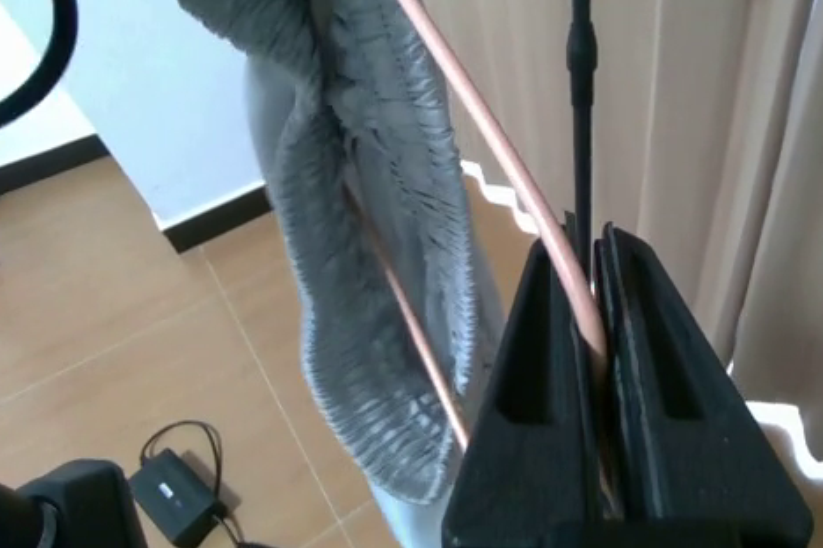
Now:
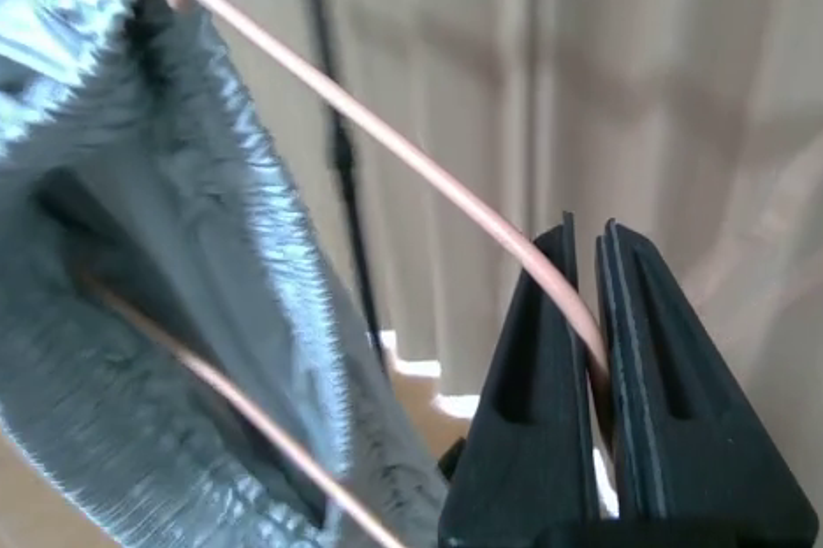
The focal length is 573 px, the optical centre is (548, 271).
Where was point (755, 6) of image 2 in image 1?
out of view
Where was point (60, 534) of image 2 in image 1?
[300, 379]
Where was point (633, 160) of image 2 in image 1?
out of view
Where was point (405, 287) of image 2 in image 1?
[610, 201]
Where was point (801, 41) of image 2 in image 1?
out of view
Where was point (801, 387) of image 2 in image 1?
out of view
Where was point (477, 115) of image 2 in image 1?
[730, 9]
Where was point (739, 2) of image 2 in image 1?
out of view
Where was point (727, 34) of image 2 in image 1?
out of view
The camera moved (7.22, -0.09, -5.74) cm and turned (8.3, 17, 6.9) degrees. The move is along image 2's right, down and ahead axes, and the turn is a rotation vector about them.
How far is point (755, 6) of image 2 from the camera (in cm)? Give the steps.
In image 1: out of view, so can't triangulate
Depth ≈ 56.8 cm
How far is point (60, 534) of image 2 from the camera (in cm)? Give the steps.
In image 1: (300, 379)
Lens distortion: too large to triangulate
Depth ≈ 111.8 cm
